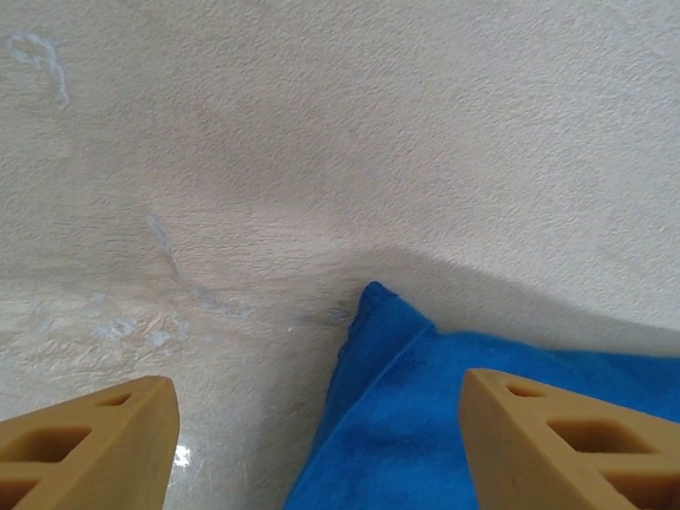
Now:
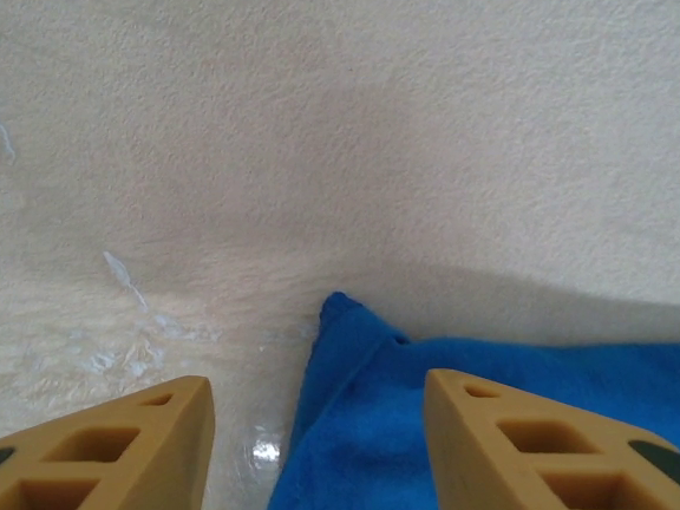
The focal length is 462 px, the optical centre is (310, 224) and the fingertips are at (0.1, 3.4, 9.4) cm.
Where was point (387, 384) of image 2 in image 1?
[414, 370]
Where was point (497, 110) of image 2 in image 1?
[533, 141]
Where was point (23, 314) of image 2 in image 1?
[41, 269]
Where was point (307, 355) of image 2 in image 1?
[340, 340]
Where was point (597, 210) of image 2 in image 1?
[594, 238]
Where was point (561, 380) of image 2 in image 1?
[564, 378]
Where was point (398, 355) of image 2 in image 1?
[428, 346]
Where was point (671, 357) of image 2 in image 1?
[634, 365]
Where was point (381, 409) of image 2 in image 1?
[408, 392]
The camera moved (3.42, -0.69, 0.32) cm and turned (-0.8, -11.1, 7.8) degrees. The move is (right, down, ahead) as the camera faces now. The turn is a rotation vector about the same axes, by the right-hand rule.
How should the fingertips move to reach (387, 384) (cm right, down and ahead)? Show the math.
In image 1: (414, 370)
Lens distortion: small
Corrected for the turn = (414, 370) rotated by (0.8, 11.1, -7.8) degrees = (533, 350)
Shift in x = 533 − 387 = 146 px
Pixels from centre = 533 − 310 = 223 px
Depth = (focal length × move right − pixels from centre × move ahead) / shift = (462 × 3.42 − 223 × 0.32) / 146 = (1580.04 − 71.36) / 146 = 1508.68 / 146 = 10.3 cm
Right of the camera = (x − centre x) × depth / focal length = (387 − 310) × 10.3 / 462 = 1.7 cm
Down from the camera = (y − centre y) × depth / focal length = (384 − 224) × 10.3 / 462 = 3.6 cm
From the fingertips = (right, down, depth) − fingertips = (1.7, 3.6, 10.3) − (0.1, 3.4, 9.4) = (1.6, 0.2, 0.9) cm
Between the fingers? maybe
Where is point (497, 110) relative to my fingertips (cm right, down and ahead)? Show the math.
In image 1: (533, 141)
Lens distortion: small
Corrected for the turn = (533, 141) rotated by (0.8, 11.1, -7.8) degrees = (641, 84)
Shift in x = 641 − 497 = 144 px
Pixels from centre = 641 − 310 = 331 px
Depth = (focal length × move right − pixels from centre × move ahead) / shift = (462 × 3.42 − 331 × 0.32) / 144 = (1580.04 − 105.92) / 144 = 1474.12 / 144 = 10.2 cm
Right of the camera = (x − centre x) × depth / focal length = (497 − 310) × 10.2 / 462 = 4.1 cm
Down from the camera = (y − centre y) × depth / focal length = (110 − 224) × 10.2 / 462 = -2.5 cm
From the fingertips = (right, down, depth) − fingertips = (4.1, -2.5, 10.2) − (0.1, 3.4, 9.4) = (4.0, -5.9, 0.8) cm
Between the fingers? no
